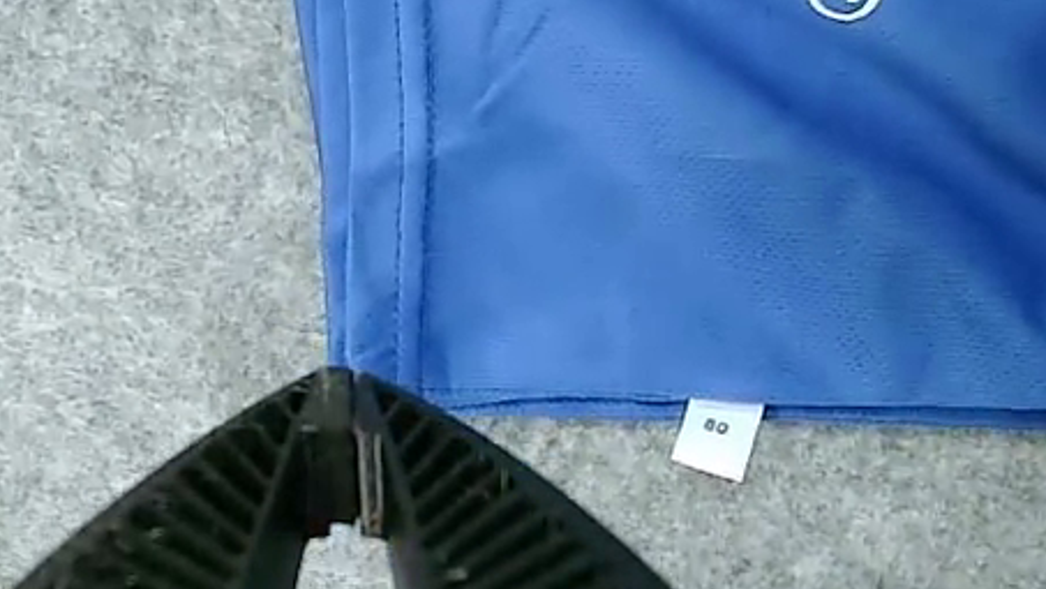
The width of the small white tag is 1.5 cm.
